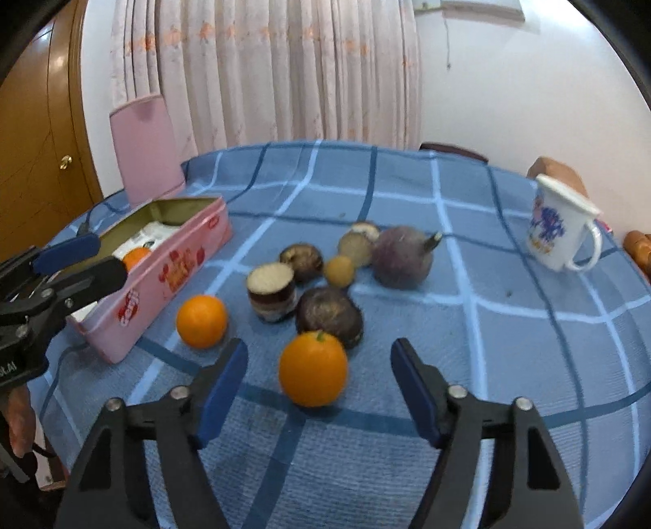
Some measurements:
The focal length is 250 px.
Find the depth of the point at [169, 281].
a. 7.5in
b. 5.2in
a.

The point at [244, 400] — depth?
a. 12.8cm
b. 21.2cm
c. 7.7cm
a.

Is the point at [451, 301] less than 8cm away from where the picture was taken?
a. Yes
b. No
b.

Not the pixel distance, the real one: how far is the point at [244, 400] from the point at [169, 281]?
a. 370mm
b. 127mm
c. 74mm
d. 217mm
b.

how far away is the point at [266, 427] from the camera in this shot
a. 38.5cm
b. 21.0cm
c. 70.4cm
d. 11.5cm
d.

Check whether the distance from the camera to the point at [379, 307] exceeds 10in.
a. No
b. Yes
a.

